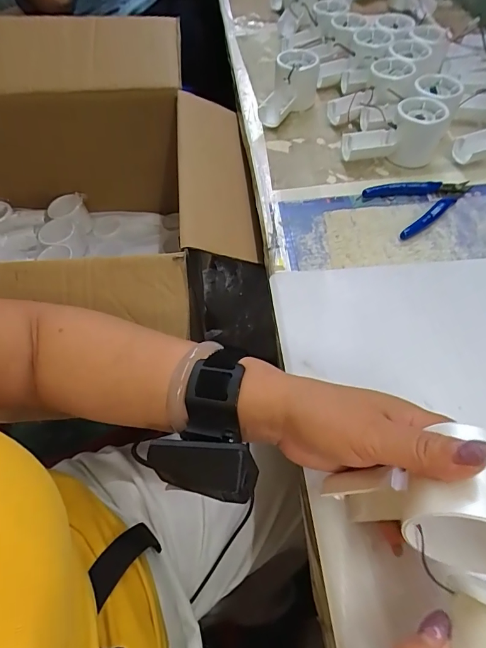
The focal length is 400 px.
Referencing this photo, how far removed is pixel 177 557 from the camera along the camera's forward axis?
1.239 feet

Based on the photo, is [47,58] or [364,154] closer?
[364,154]

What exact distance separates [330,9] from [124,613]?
83.1 centimetres

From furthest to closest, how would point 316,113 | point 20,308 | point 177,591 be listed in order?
1. point 316,113
2. point 177,591
3. point 20,308

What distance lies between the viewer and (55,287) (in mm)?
395

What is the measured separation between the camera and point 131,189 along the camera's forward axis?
0.895m

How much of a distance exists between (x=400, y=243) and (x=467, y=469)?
0.942 feet

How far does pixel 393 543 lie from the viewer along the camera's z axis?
24.4 cm

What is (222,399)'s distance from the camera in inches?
10.00

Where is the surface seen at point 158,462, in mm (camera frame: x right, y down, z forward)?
(-56, 91, 261)

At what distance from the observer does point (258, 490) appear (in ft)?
1.420

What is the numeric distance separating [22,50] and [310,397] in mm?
719

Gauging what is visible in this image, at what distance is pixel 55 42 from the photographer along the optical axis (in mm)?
588

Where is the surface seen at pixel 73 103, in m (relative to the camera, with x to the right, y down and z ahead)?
(-0.250, -0.326, 0.586)

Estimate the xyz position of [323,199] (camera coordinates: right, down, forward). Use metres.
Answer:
(0.093, -0.143, 0.455)

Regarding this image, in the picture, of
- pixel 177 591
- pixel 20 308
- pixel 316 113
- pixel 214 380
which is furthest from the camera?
pixel 316 113

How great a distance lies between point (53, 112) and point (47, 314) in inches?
17.96

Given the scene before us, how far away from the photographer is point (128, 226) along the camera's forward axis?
73.2 centimetres

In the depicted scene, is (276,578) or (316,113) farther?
(276,578)

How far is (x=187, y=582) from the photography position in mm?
391

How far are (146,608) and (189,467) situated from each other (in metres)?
0.145

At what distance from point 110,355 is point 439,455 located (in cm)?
21.6

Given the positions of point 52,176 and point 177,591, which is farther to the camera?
point 52,176
